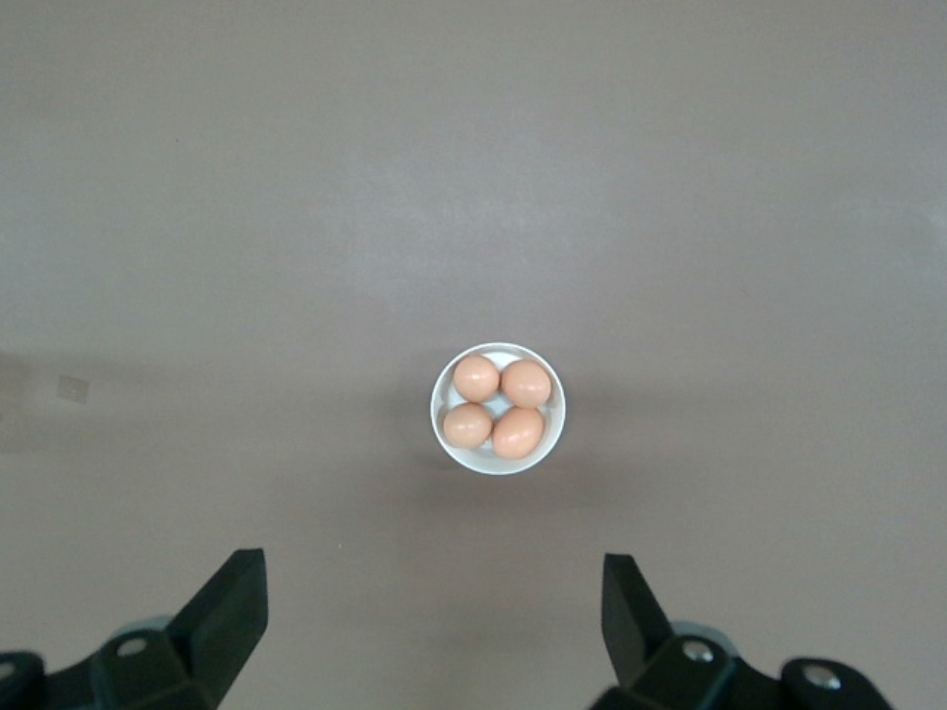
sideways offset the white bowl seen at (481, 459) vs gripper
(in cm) Something like 2 cm to the right.
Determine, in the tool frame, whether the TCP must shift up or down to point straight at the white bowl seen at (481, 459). The gripper should go down.
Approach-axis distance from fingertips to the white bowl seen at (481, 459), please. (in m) About 0.35 m.
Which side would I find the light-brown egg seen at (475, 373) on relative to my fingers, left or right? Right for the light-brown egg seen at (475, 373).
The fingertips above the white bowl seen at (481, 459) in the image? No.
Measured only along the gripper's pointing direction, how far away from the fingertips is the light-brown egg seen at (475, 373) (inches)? I'd say 13 in.
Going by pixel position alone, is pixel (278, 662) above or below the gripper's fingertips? In the picture, pixel (278, 662) is below the gripper's fingertips.
